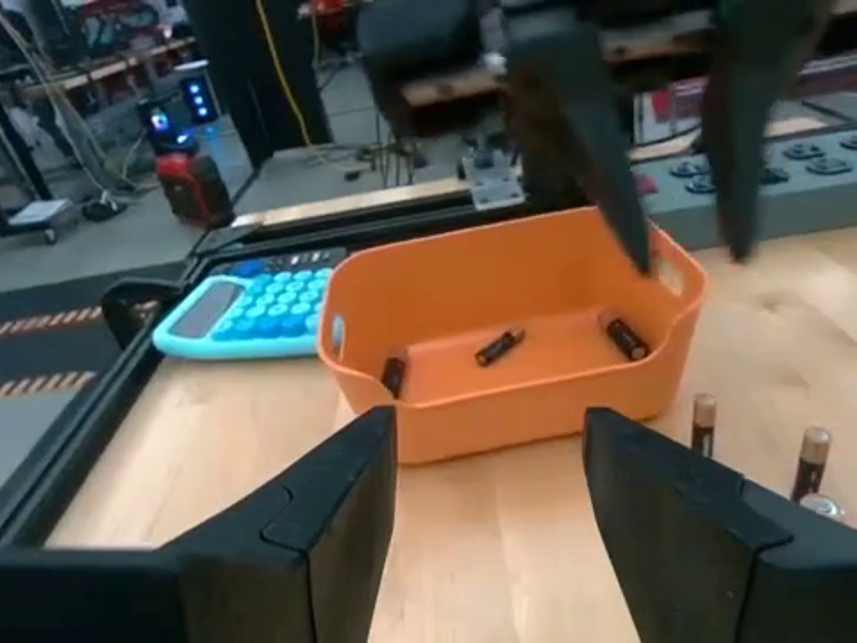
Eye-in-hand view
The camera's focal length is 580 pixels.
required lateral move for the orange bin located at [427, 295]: left
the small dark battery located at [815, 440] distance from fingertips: 23 cm
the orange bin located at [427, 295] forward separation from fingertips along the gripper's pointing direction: 29 cm
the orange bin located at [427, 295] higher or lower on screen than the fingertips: higher
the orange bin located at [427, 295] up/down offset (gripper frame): 6 cm down
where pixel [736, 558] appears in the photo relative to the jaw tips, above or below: below
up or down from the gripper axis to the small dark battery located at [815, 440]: down
